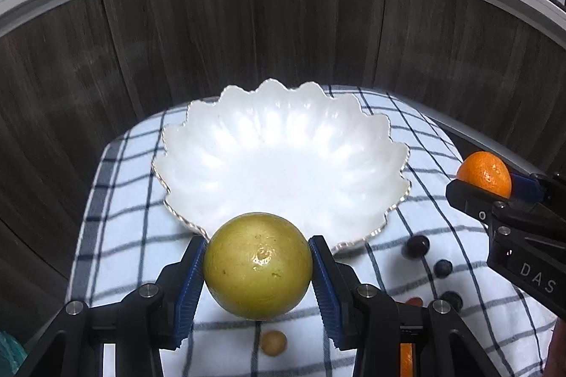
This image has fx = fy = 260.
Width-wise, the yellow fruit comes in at 4.3 centimeters.
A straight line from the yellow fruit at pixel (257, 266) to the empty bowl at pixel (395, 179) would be 21.8 centimeters long.
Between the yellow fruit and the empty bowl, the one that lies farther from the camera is the empty bowl.
